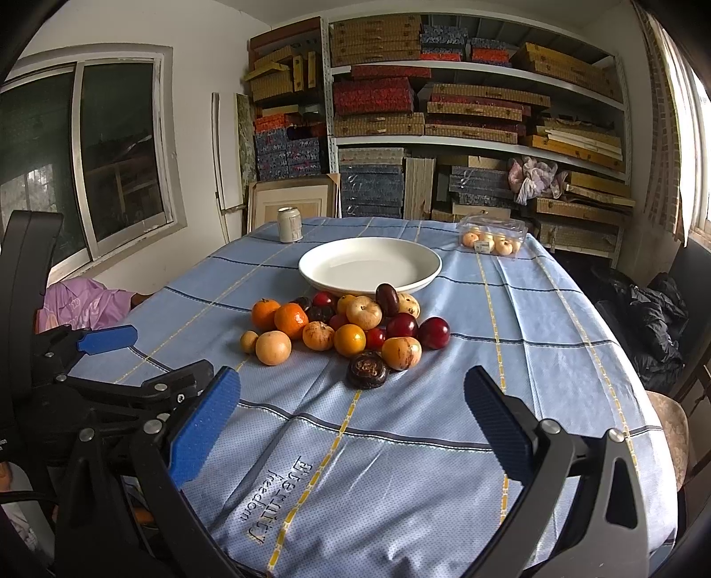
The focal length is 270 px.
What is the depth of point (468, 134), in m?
1.205
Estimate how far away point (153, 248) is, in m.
1.154
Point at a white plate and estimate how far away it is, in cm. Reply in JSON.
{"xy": [346, 266], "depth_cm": 54.0}
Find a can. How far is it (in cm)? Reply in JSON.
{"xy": [287, 215], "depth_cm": 68.2}
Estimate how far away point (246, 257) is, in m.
0.630
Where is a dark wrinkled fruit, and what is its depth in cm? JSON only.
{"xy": [366, 372], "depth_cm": 27.4}
